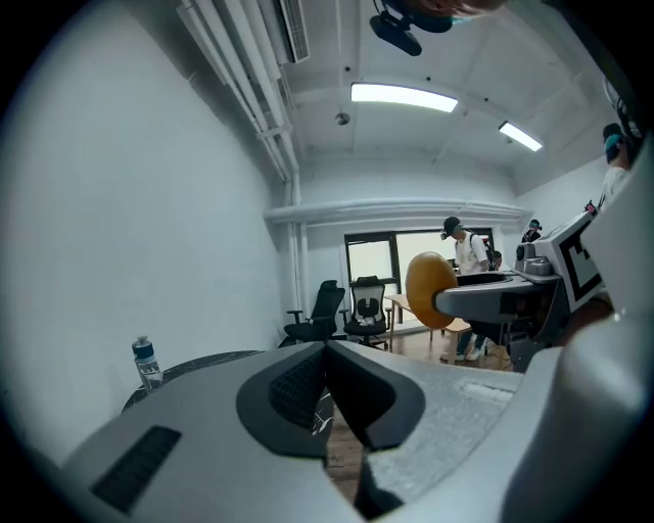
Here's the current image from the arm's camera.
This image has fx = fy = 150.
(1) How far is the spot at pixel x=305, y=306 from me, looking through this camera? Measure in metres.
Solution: 2.230 m, roughly.
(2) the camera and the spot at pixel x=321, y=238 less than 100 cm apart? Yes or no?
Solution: no
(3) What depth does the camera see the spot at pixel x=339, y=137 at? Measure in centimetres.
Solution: Close to 211.6 cm.
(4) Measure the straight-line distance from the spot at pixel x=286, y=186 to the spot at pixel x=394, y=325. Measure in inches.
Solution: About 118.2 in apart.
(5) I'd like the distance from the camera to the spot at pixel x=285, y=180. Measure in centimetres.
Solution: About 227.2 cm.
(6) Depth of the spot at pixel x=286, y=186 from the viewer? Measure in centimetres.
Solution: Approximately 228.5 cm.
